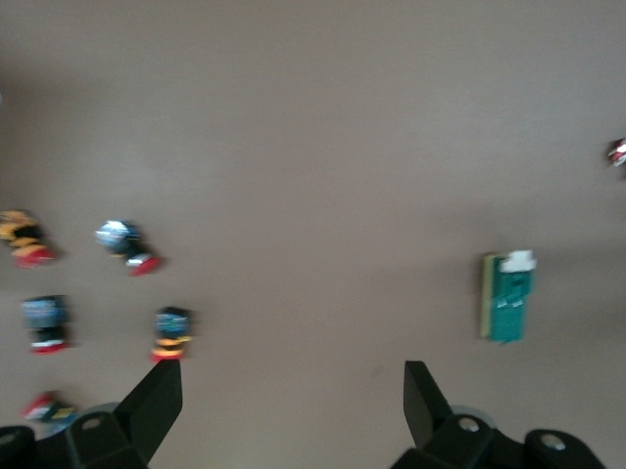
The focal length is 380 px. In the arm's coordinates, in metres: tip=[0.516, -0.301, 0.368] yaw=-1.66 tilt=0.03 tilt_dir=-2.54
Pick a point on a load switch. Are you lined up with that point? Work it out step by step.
Load switch: pixel (508, 298)
Going straight down, the gripper lands at: (304, 254)
Offset right in the picture ≈ 0.278 m
Offset up in the picture ≈ -0.064 m
Picture right, in the arm's axes = (cos(yaw), sin(yaw)) = (cos(-1.66), sin(-1.66)) = (-0.089, -0.996)
Picture up, in the arm's axes = (-sin(yaw), cos(yaw)) = (0.996, -0.089)
Move = offset right · picture right + offset up · picture up = 0.278 · (-0.089, -0.996) + (-0.064) · (0.996, -0.089) = (-0.088, -0.271) m
New position = tip + move = (0.516, -0.301) + (-0.088, -0.271) = (0.428, -0.572) m
Length of the move = √((-0.088)² + (-0.271)²) = 0.285 m
Lined up (within 0.02 m)? 0.285 ≥ 0.02, so no
